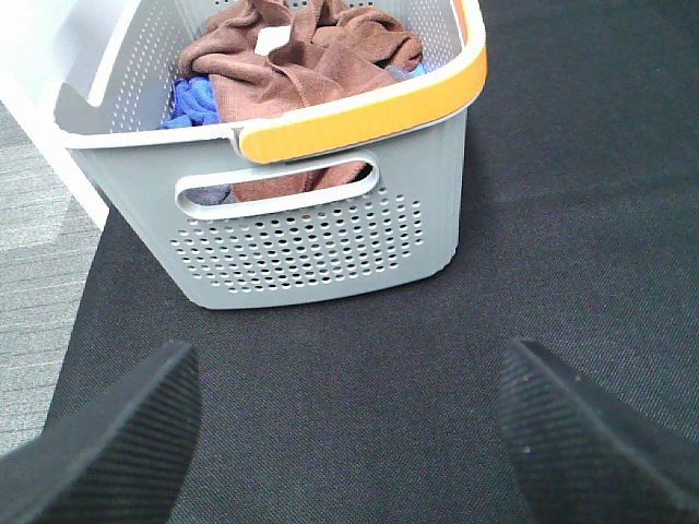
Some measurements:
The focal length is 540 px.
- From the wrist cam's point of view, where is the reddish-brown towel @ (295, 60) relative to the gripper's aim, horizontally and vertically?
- That's 1.7 in to the left and 1.9 in up.
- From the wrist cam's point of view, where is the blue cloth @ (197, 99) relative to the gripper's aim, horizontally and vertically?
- That's 5.2 in to the left and 0.6 in up.
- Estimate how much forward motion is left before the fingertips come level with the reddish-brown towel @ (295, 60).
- Still 16.7 in.
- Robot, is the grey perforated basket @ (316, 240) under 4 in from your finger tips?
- no
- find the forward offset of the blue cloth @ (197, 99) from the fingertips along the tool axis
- 16.1 in in the pointing direction.
